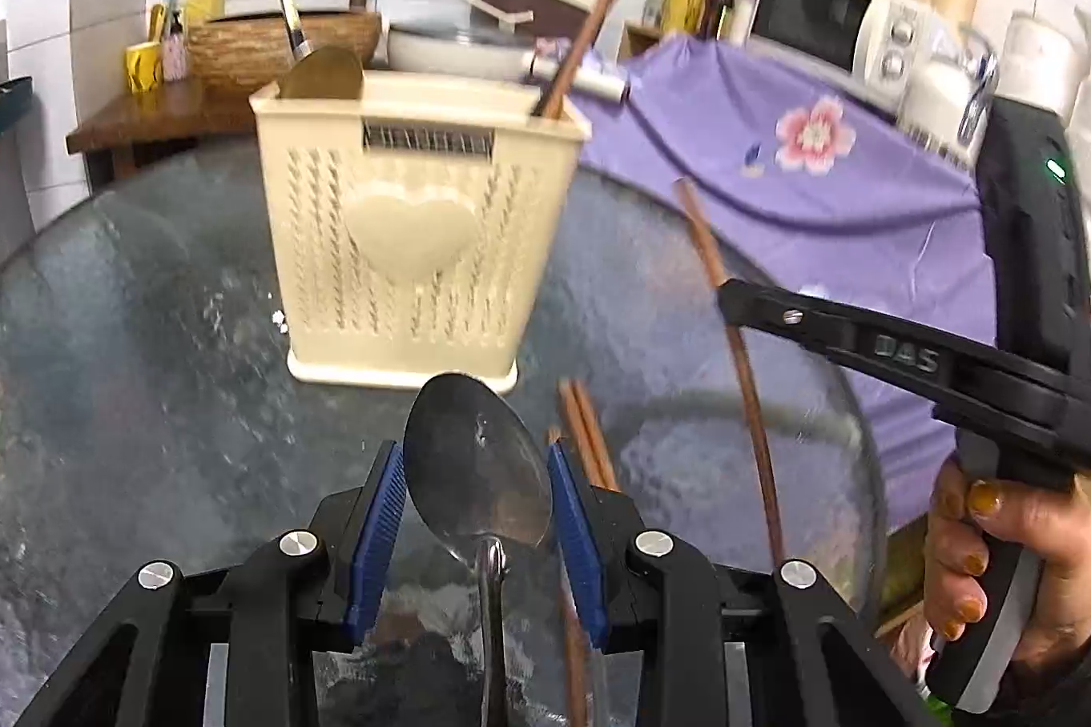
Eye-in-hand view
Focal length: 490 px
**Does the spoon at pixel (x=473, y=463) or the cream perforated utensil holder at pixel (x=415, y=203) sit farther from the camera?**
the cream perforated utensil holder

